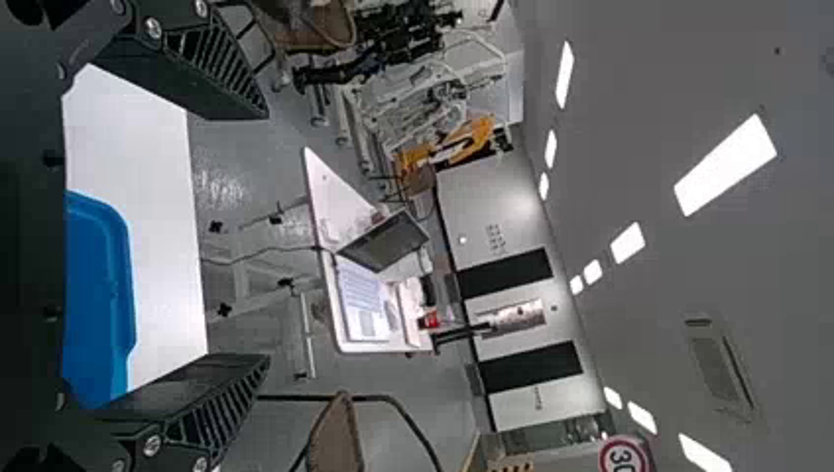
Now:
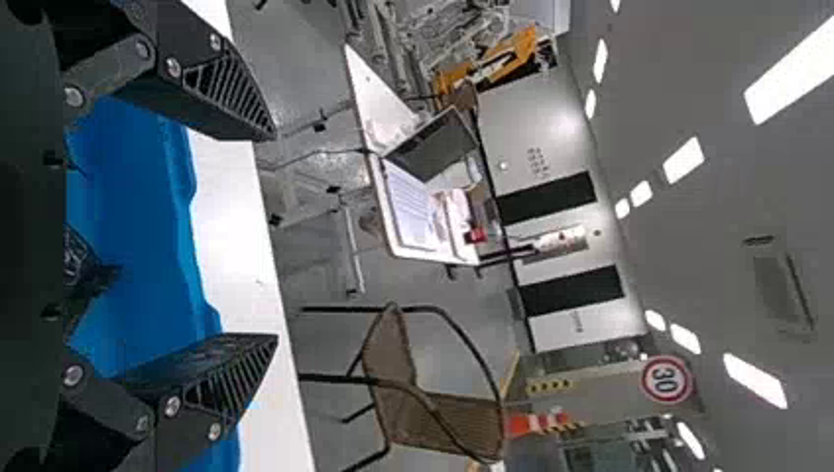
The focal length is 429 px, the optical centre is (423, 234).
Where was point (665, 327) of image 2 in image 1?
[622, 405]
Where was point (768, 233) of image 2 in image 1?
[704, 315]
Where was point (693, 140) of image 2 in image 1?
[635, 225]
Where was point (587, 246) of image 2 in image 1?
[544, 322]
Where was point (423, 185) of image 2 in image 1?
[376, 276]
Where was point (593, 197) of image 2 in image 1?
[549, 273]
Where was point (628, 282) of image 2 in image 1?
[585, 358]
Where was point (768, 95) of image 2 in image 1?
[694, 190]
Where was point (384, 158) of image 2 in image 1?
[336, 254]
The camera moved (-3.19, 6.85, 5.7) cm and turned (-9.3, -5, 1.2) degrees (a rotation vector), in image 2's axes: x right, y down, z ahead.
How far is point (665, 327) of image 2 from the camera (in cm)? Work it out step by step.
Match in image 1: (622, 405)
Lens distortion: small
With the camera's turn undone = (622, 405) rotated by (9.3, 5, -1.2) degrees = (661, 330)
Parallax in x = 661 − 665 = -4 px, too small to triangulate
Depth ≈ 746.3 cm
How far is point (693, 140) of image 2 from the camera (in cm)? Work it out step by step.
Match in image 1: (635, 225)
Lens distortion: small
With the camera's turn undone = (635, 225) rotated by (9.3, 5, -1.2) degrees = (687, 147)
Parallax in y = 147 − 140 = 7 px, too small to triangulate
Depth ≈ 430.9 cm
